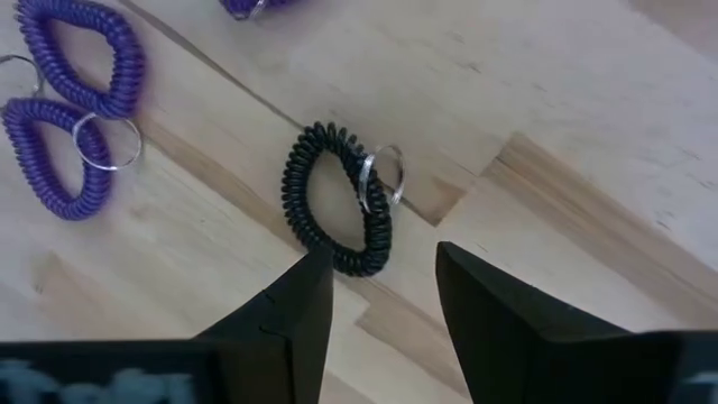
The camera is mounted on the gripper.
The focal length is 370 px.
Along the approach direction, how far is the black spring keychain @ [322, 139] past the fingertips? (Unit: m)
0.034

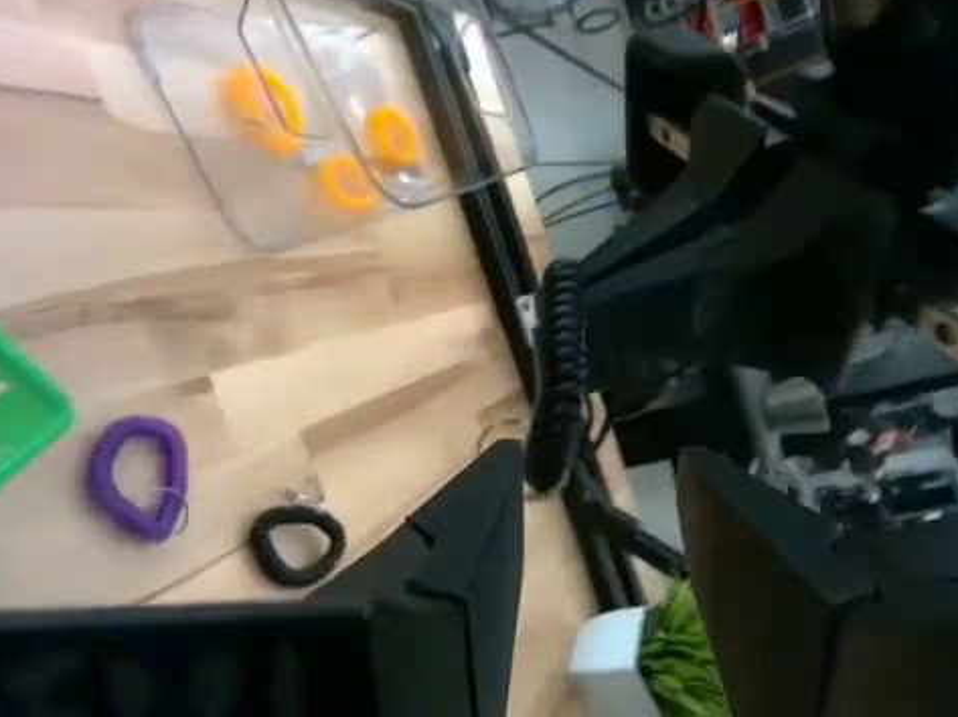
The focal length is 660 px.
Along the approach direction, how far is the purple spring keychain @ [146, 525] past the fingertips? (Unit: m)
0.141

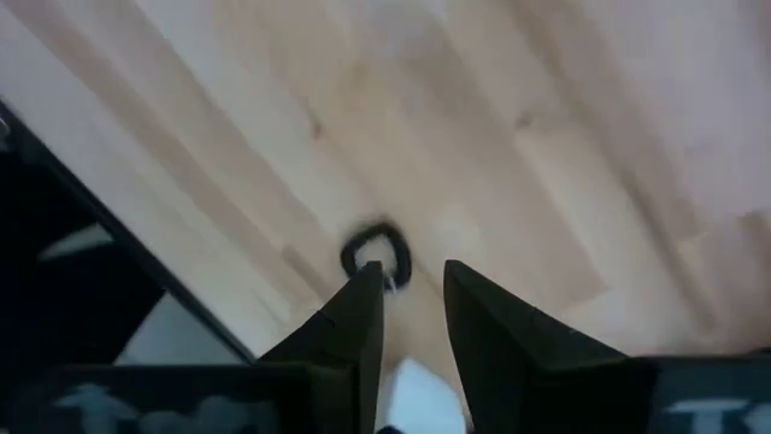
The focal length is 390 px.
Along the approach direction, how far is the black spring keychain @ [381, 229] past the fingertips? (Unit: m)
0.144

